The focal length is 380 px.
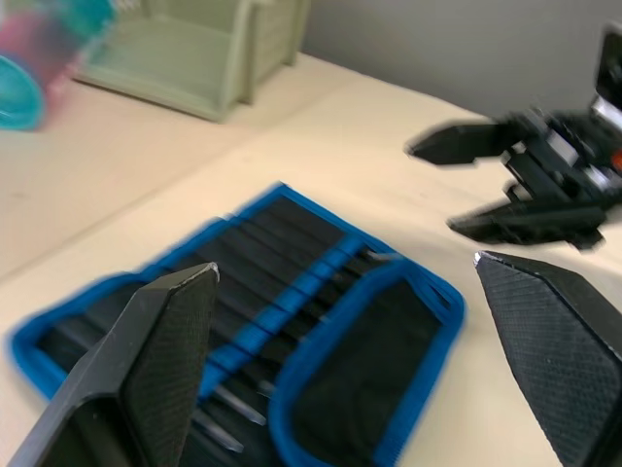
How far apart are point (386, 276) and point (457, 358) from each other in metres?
0.066

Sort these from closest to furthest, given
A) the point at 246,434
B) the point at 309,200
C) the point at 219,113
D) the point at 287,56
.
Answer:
the point at 246,434 < the point at 309,200 < the point at 219,113 < the point at 287,56

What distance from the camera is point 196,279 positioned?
3.39 inches

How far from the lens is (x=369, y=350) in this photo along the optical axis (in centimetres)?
21.3

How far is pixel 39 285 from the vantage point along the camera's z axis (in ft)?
0.666

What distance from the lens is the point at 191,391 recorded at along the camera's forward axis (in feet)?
0.252

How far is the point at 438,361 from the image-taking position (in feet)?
0.719

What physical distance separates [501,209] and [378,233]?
10.3 cm

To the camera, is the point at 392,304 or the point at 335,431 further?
the point at 392,304

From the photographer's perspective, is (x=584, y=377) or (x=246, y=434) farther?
(x=246, y=434)

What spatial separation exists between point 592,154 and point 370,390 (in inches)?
6.41

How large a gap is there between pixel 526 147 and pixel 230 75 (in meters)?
0.291

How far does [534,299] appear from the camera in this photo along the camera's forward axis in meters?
0.076

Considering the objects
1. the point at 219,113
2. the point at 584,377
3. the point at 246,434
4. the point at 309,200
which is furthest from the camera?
the point at 219,113

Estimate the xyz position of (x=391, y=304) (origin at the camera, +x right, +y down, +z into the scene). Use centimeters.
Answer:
(5.0, 4.4, 24.1)

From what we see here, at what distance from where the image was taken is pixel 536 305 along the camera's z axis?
0.248 ft

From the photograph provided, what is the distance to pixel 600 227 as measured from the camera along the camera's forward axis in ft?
0.651

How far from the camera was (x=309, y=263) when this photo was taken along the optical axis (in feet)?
0.823

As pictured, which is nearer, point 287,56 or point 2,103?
point 2,103

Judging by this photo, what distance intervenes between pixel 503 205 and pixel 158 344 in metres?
0.209

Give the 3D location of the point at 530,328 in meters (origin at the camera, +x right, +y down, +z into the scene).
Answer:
(0.044, 0.019, 0.077)

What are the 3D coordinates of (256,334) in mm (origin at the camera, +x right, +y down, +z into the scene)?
(-30, 53, 203)

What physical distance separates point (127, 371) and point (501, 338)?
7.8 centimetres
